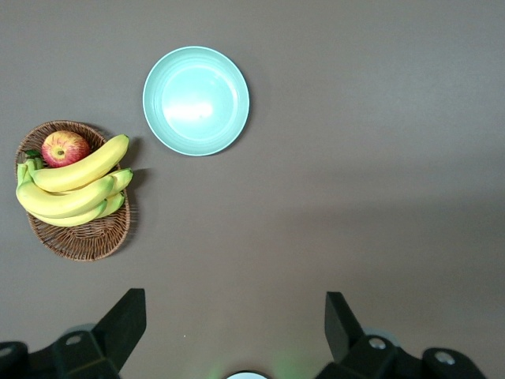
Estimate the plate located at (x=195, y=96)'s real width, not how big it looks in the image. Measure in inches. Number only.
7.7

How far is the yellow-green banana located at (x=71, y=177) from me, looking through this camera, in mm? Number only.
522

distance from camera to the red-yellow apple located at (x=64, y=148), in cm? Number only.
53.3

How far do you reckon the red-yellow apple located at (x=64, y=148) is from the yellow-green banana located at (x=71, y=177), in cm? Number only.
5.7

